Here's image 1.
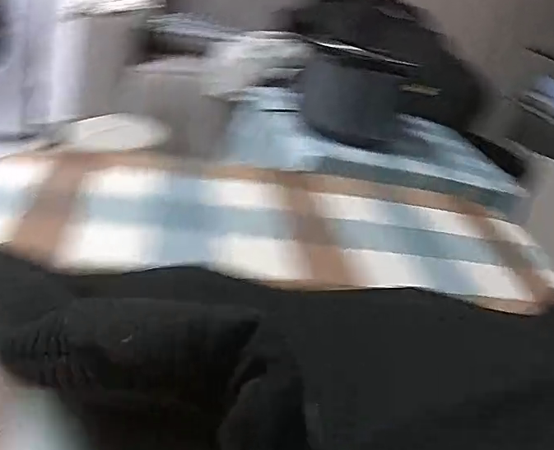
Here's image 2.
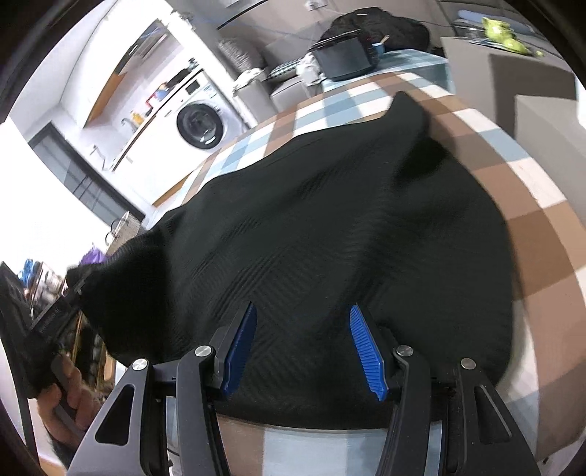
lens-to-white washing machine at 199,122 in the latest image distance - 1.70 meters
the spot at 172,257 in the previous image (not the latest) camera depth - 0.51 meters
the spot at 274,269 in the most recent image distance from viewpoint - 0.17 meters
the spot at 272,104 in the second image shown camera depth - 1.35 meters
